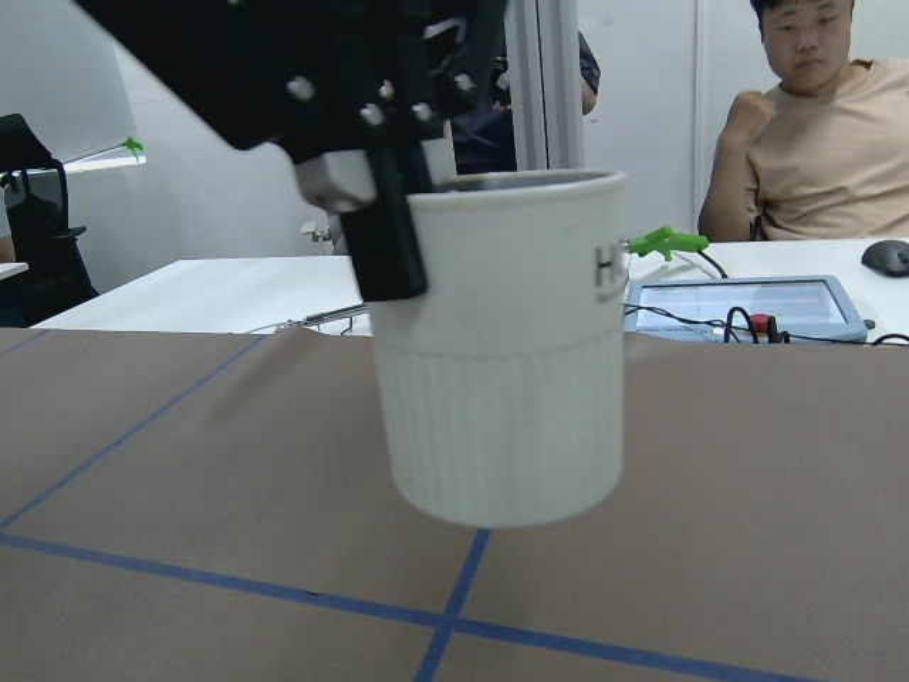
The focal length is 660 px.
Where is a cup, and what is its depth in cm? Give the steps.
Pixel: (500, 363)
Endpoints: (375, 349), (621, 349)
Size in the image = 621 - 375 = 246 px
True size ≈ 8.4 cm
Depth = focal length × true size / size in the image = 660 × 8.4 / 246 = 22.5 cm
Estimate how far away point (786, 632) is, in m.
0.350
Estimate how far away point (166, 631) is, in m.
0.408
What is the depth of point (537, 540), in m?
0.441
